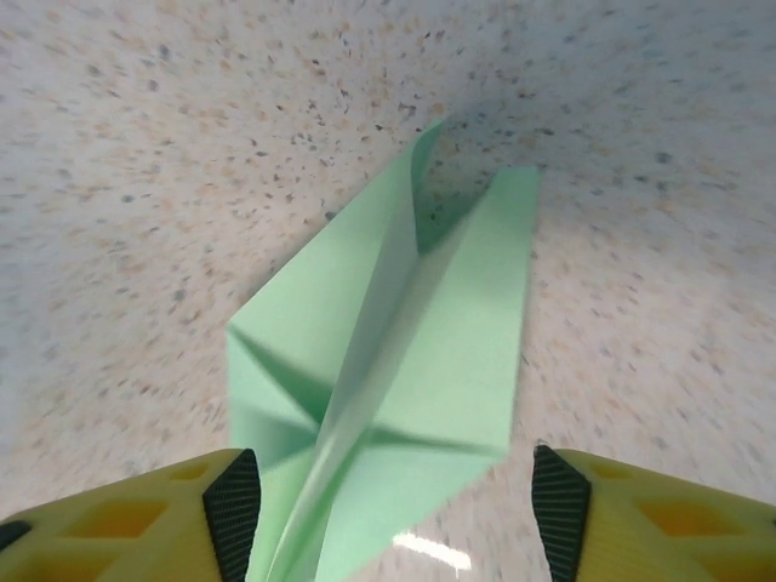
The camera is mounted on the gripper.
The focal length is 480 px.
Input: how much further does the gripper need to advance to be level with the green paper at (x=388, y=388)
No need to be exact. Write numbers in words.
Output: seven centimetres
